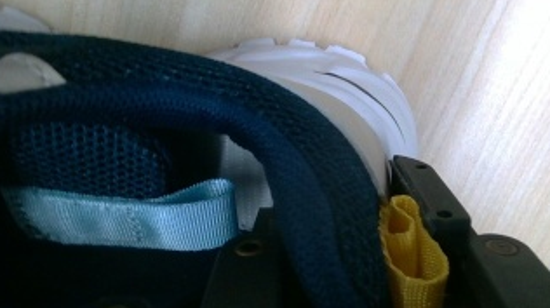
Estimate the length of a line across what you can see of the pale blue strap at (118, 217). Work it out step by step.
Physical size ≈ 5.0 cm
Endpoints: (19, 222), (235, 213)
Size in the image = √((235 − 19)² + (222 − 213)²) = 216 px
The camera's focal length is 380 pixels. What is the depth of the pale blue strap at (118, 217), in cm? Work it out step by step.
Distance from the camera = focal length × physical size ÷ size in the image = 380 × 5.0 ÷ 216 = 8.8 cm
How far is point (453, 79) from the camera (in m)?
0.149
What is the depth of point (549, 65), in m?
0.150
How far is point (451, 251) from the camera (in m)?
0.078
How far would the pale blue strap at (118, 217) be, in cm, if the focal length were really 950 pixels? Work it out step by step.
Distance from the camera = focal length × physical size ÷ size in the image = 950 × 5.0 ÷ 216 = 22.0 cm
